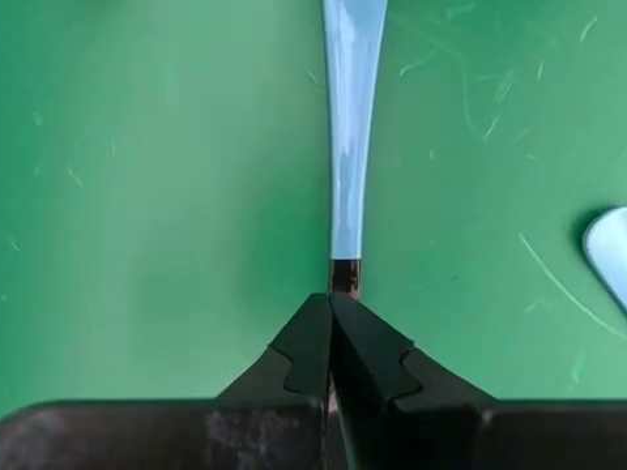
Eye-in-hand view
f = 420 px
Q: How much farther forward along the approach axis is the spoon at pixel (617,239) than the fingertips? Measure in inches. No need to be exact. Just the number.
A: 1
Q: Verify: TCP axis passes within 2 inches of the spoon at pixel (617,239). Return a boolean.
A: False
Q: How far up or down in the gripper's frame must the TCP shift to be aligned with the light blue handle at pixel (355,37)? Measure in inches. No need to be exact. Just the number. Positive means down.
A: -3
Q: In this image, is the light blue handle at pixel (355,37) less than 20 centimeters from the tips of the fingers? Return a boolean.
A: True
